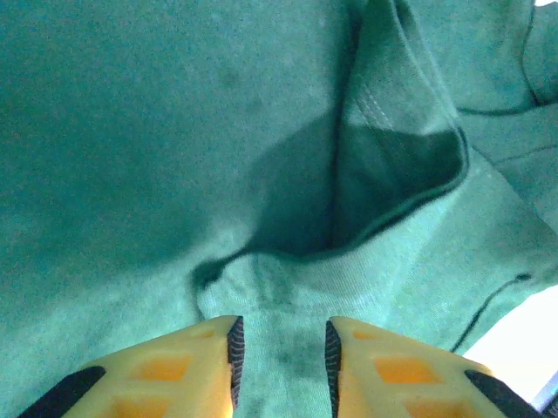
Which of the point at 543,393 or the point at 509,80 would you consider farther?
the point at 543,393

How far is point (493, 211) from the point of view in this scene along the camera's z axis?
0.184m

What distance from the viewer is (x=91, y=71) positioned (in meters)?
0.090

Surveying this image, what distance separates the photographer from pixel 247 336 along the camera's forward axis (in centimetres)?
13.4

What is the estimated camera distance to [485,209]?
182mm

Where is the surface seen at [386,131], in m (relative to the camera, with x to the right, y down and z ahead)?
(0.038, -0.028, 0.120)

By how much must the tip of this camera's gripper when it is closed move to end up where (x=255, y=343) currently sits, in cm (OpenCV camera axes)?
(-1.1, 2.0, 4.4)

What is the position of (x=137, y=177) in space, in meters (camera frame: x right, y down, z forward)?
(-0.042, -0.009, 0.101)

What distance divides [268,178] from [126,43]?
59 mm

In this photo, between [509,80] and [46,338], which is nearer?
[46,338]

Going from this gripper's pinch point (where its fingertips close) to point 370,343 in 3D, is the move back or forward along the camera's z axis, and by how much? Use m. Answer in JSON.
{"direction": "back", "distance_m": 0.020}

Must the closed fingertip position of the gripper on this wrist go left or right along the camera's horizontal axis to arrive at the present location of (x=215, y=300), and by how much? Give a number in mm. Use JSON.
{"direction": "left", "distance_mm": 24}

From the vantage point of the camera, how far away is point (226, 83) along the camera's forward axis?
10.7 centimetres

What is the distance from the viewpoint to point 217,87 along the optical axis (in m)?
0.107

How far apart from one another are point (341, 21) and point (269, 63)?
31 millimetres

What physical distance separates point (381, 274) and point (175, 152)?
0.247ft

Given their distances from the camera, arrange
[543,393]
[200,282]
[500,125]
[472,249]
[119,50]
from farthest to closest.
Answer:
[543,393] > [472,249] > [500,125] > [200,282] > [119,50]

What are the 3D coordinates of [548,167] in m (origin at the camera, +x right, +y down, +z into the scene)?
(0.151, -0.023, 0.188)

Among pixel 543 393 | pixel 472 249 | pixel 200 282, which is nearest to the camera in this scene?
pixel 200 282

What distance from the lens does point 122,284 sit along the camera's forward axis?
0.357 ft

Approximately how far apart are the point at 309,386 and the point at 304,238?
0.235 feet

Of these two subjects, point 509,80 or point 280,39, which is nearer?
point 280,39

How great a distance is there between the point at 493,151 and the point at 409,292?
0.083 metres

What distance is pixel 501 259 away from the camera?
19.7 cm

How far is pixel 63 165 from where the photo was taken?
0.092 metres

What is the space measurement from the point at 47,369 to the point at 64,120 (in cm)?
7.7

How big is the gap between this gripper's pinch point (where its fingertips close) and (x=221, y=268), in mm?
37
